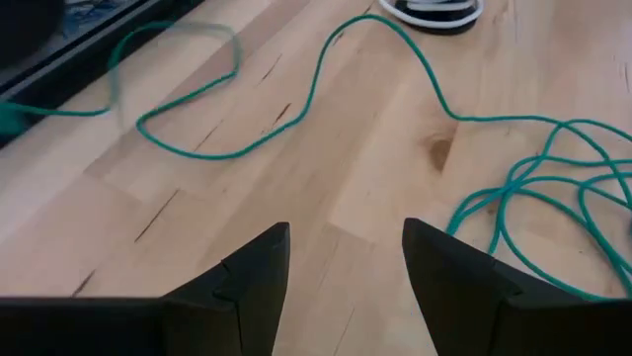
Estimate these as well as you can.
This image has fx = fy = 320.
Is the spot at pixel (33, 92) farther from the camera than the spot at pixel (457, 264)?
[a] Yes
[b] No
[a] Yes
Give the 3D distance separating the spot at pixel (253, 135) and the spot at pixel (457, 264).
[a] 5.6 inches
[b] 10.4 inches
[c] 3.0 inches
[a] 5.6 inches
Depth-wise, the spot at pixel (142, 199) or the spot at pixel (106, 117): which comes first?
[a] the spot at pixel (142, 199)
[b] the spot at pixel (106, 117)
[a] the spot at pixel (142, 199)
